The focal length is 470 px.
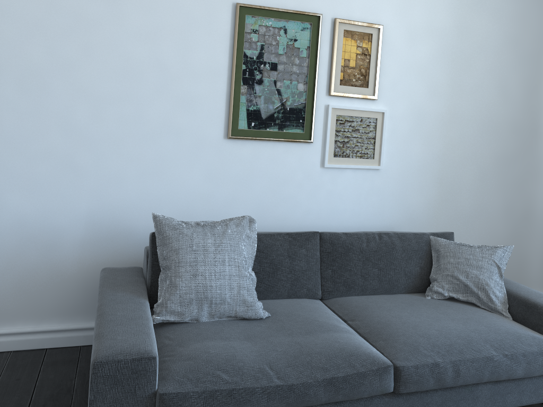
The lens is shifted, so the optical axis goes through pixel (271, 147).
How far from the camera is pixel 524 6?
3482mm

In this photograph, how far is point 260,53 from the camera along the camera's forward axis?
2.86 meters

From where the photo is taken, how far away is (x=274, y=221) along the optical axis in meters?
2.97

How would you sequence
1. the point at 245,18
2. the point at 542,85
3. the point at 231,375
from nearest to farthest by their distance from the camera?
the point at 231,375 < the point at 245,18 < the point at 542,85

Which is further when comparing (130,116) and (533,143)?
(533,143)

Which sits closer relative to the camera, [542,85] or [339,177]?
[339,177]

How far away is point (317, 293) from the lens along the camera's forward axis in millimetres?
2602

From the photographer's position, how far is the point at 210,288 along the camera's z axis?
2.12 meters

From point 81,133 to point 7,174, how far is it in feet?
1.41

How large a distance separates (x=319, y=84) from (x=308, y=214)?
0.85 metres

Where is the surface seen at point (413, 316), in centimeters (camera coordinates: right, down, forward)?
(72, 86, 237)

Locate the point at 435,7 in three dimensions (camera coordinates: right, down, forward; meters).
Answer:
(1.14, -0.98, 3.24)

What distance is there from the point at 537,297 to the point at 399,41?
1.76 metres

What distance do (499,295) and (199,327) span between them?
166 centimetres

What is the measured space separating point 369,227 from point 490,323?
1.00 m

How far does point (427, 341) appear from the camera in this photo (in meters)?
2.10

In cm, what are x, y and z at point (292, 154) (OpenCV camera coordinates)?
(13, 4, 298)

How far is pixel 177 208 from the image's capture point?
9.08ft

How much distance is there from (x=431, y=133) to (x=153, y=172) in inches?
75.8

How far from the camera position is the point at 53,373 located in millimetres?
2330

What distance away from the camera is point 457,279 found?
8.69 feet

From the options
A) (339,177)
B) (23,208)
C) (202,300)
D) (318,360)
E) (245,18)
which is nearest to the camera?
(318,360)
